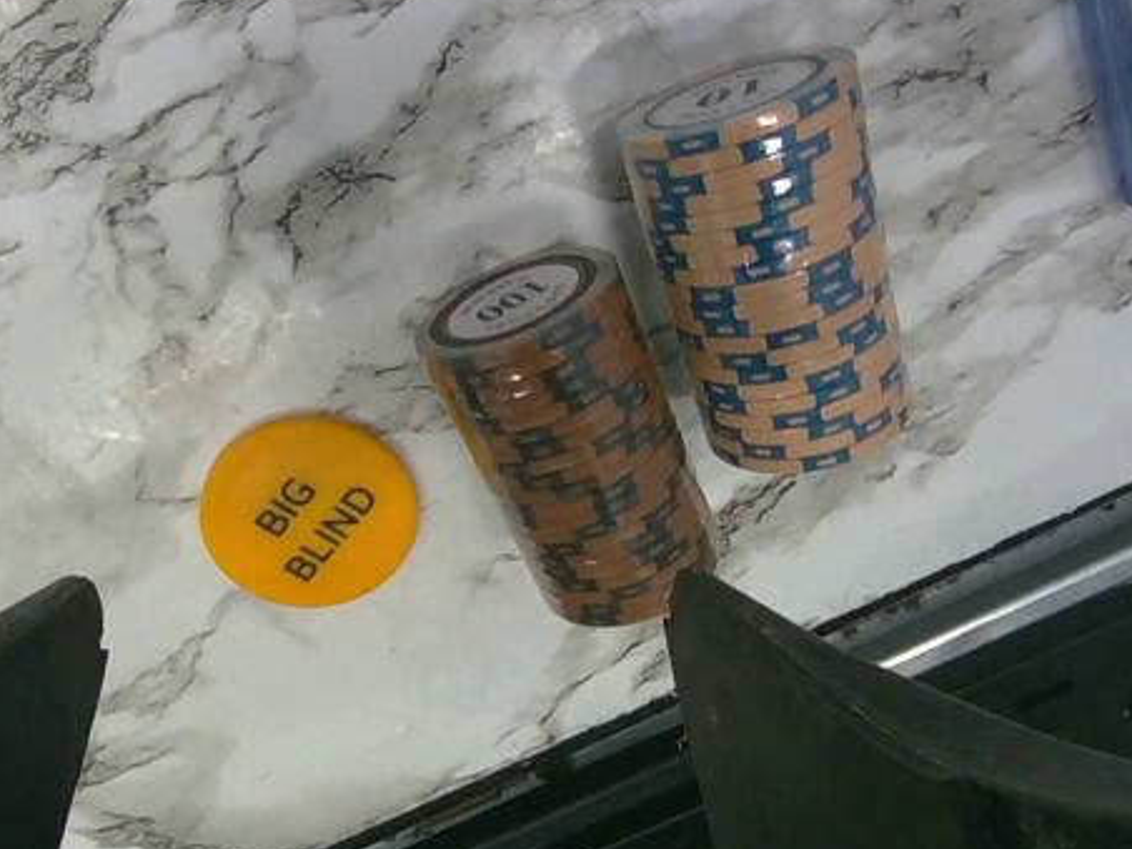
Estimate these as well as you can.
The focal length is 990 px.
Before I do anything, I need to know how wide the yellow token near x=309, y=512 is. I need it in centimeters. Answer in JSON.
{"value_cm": 5}
